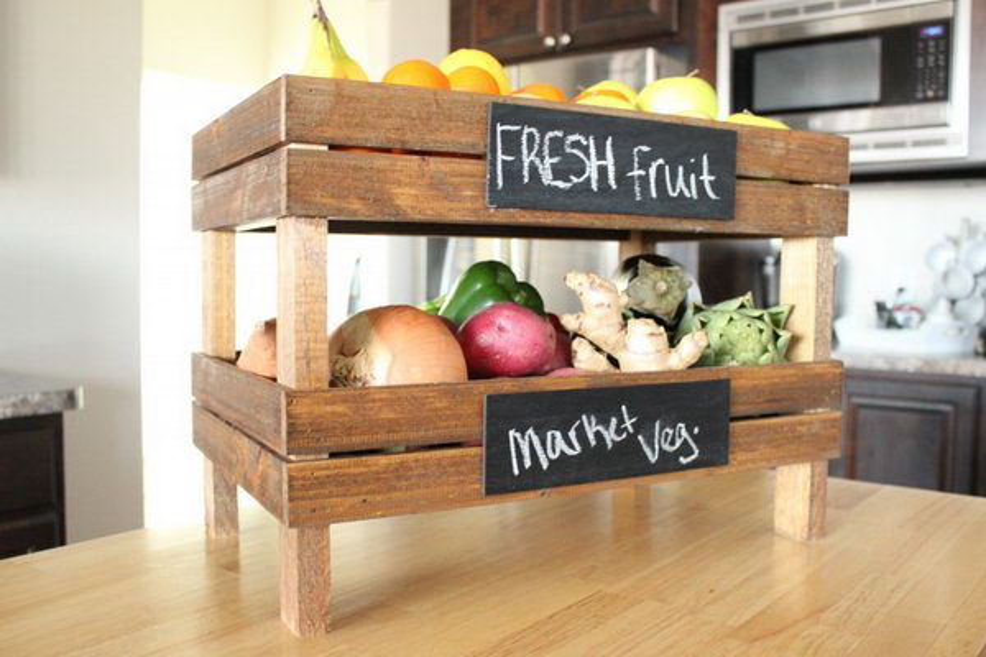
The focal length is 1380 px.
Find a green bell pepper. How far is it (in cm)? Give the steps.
Location: (487, 291)
Opposite edges: (446, 298), (533, 286)
Apparent size = sqrt((533 - 446)**2 + (298 - 286)**2) = 88 px
True size ~ 7.7 cm
Depth = focal length * true size / apparent size = 1380 * 7.7 / 88 = 120.8 cm
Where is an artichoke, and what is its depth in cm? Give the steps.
Location: (738, 332)
Opposite edges: (679, 326), (789, 337)
Apparent size = sqrt((789 - 679)**2 + (337 - 326)**2) = 111 px
True size ~ 9.6 cm
Depth = focal length * true size / apparent size = 1380 * 9.6 / 111 = 119.4 cm
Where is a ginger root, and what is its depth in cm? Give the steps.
Location: (622, 334)
Opposite edges: (566, 283), (691, 365)
Apparent size = sqrt((691 - 566)**2 + (365 - 283)**2) = 149 px
True size ~ 12.2 cm
Depth = focal length * true size / apparent size = 1380 * 12.2 / 149 = 113.0 cm
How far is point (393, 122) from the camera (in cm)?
99.6
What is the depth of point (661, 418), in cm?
111.5
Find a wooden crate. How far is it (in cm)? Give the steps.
Location: (434, 421)
Opposite edges: (207, 317), (829, 303)
Apparent size = sqrt((829 - 207)**2 + (317 - 303)**2) = 622 px
True size ~ 45.5 cm
Depth = focal length * true size / apparent size = 1380 * 45.5 / 622 = 100.9 cm
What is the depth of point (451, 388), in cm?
101.6
